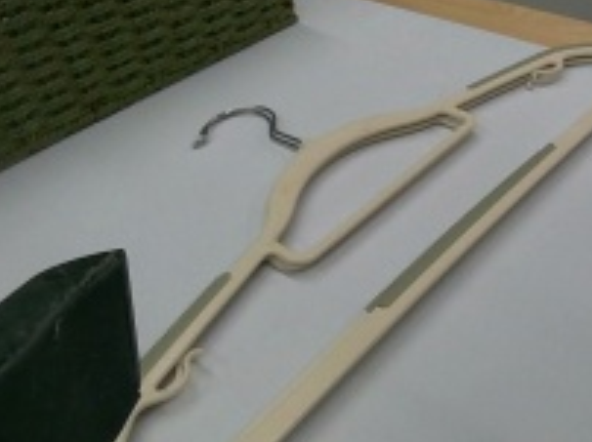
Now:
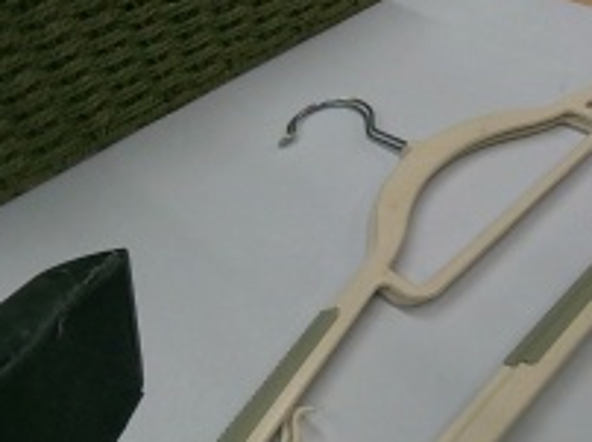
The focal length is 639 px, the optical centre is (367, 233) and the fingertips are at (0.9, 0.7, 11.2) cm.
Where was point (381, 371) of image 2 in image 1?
[263, 321]
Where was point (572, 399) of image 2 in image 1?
[417, 334]
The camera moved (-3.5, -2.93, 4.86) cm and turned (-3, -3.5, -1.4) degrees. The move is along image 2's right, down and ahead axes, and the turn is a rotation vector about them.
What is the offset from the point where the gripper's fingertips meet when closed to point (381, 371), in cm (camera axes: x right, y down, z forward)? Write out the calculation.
Match in image 1: (263, 321)
Lens distortion: small
Corrected for the turn = (263, 321) rotated by (3, 3.5, 1.4) degrees = (302, 284)
Parallax in y = 284 − 371 = -87 px
Pixels from centre = 284 − 233 = 51 px
Depth = (focal length × move down − pixels from centre × move ahead) / parallax = (639 × (-2.93) − 51 × 4.86) / (-87) = (-1872.27 − 247.86) / (-87) = -2120.13 / (-87) = 24.4 cm
Right of the camera = (x − centre x) × depth / focal length = (381 − 367) × 24.4 / 639 = 0.5 cm
Down from the camera = (y − centre y) × depth / focal length = (371 − 233) × 24.4 / 639 = 5.3 cm
Offset = (right, down, depth) − fingertips = (0.5, 5.3, 24.4) − (0.9, 0.7, 11.2) = (-0.4, 4.6, 13.2) cm
Between the fingers? no
